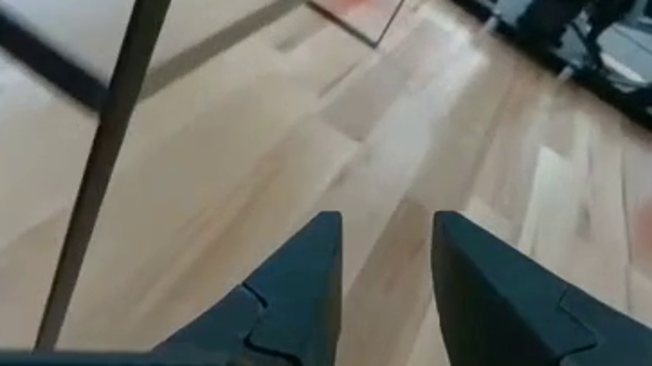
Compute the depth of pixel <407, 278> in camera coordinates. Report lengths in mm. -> 342 mm
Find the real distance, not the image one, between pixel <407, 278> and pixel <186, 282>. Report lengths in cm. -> 13 cm
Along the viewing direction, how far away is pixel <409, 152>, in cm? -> 43 cm
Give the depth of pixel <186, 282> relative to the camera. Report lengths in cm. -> 28 cm
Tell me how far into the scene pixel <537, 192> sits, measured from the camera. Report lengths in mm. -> 474 mm
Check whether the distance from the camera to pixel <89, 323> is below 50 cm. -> yep
